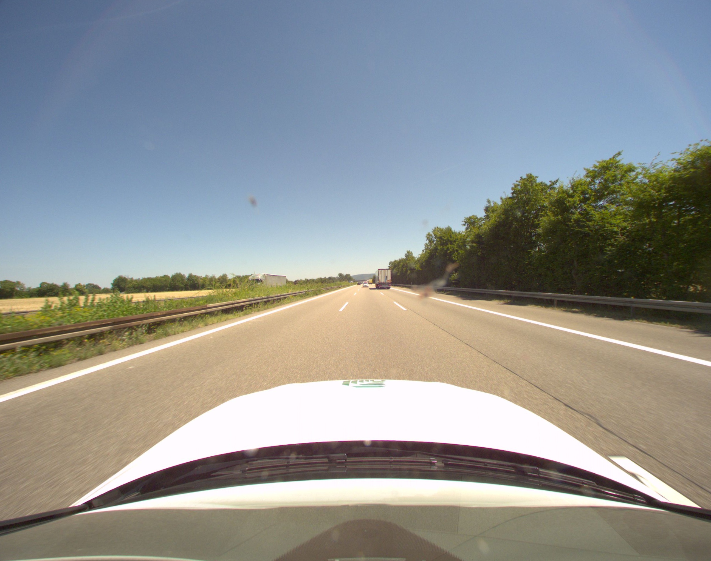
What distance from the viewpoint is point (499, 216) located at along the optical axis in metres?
21.0

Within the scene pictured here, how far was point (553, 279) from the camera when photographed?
16.9 metres

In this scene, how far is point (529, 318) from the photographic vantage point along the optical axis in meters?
10.2

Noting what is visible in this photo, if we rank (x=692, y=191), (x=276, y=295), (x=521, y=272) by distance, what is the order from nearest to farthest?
(x=692, y=191) → (x=276, y=295) → (x=521, y=272)

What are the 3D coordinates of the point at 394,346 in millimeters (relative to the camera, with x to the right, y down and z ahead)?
(788, 1544, 6129)

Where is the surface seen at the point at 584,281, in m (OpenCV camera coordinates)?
(12.51, 0.13, 14.88)

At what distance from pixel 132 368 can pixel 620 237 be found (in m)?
19.3

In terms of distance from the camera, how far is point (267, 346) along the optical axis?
6414 millimetres

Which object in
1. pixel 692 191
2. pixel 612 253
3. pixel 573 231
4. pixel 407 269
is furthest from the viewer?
pixel 407 269

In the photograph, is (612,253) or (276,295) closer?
(612,253)

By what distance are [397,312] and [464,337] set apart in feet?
19.2

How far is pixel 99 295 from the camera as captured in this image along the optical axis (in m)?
7.47

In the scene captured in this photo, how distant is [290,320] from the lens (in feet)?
35.6

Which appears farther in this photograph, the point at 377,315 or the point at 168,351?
the point at 377,315

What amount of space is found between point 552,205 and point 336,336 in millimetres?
16263

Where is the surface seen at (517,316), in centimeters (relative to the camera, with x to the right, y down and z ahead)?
(641, 150, 1086)

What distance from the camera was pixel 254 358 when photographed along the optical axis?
536cm

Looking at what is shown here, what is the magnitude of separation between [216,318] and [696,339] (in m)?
14.9

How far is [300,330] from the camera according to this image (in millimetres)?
8470

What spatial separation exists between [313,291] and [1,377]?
89.9 feet

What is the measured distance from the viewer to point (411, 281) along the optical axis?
67139 mm

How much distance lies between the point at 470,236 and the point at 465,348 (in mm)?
29640

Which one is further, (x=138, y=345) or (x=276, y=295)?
(x=276, y=295)
